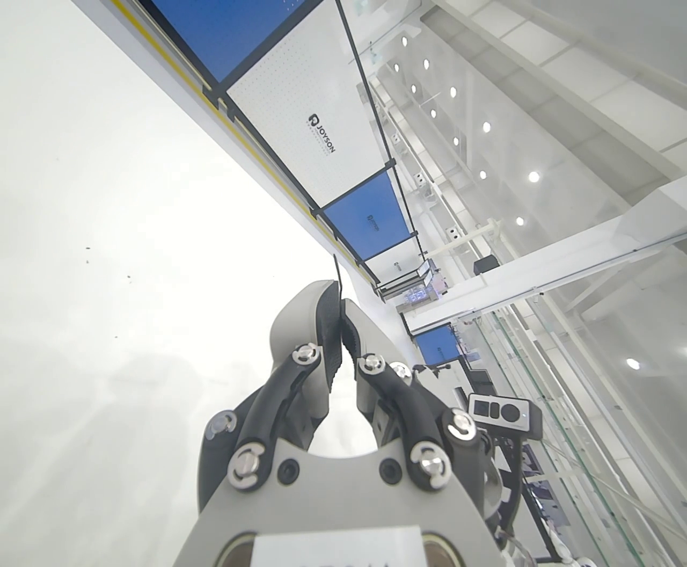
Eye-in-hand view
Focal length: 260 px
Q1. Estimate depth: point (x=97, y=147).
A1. 20.3 cm

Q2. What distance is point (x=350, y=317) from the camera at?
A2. 11.7 cm

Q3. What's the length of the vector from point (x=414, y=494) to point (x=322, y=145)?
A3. 251.7 cm

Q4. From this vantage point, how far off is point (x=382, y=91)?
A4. 526.3 cm

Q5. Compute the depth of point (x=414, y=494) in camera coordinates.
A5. 5.7 cm

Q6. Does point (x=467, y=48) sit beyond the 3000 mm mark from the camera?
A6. yes

